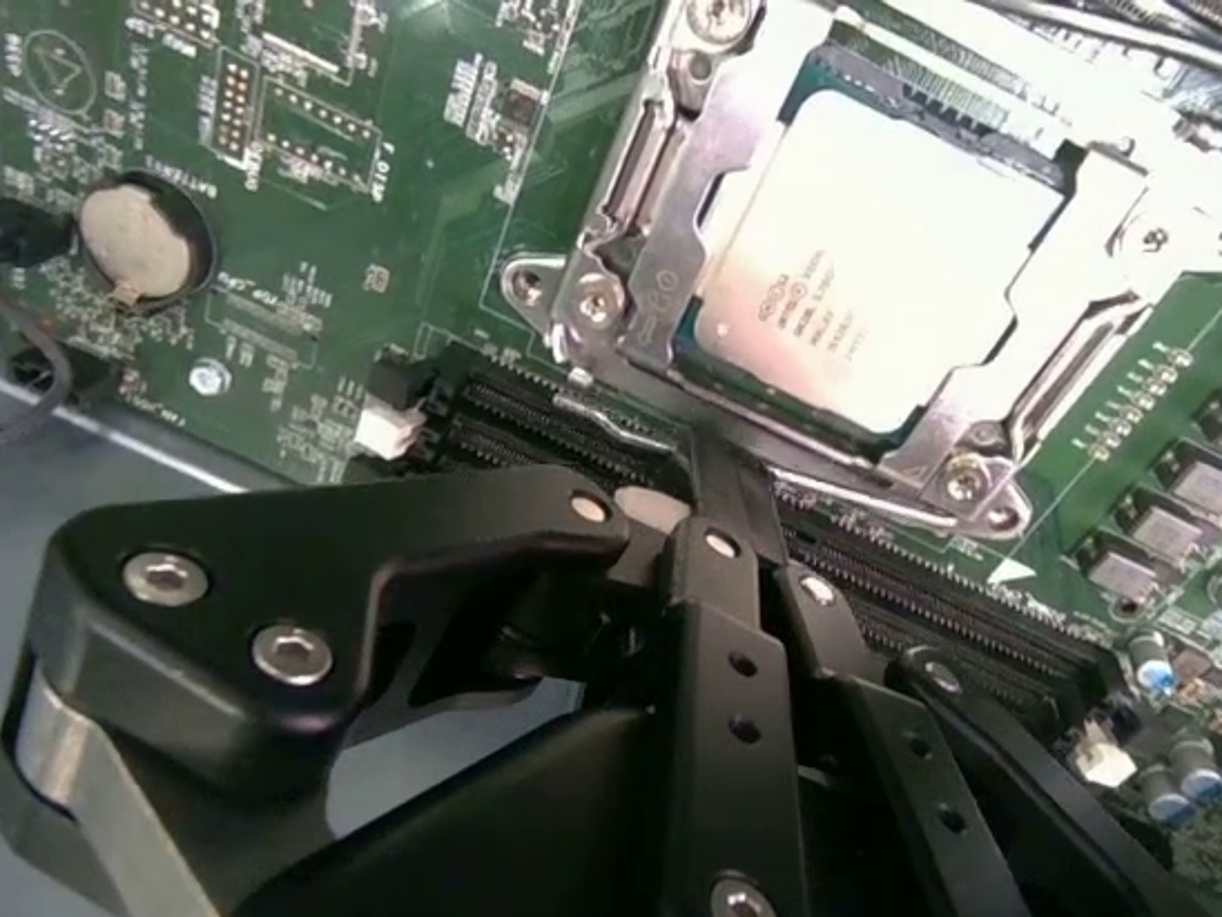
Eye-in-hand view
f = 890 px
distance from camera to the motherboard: 0.151 m
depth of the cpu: 0.133 m
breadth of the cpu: 0.044 m
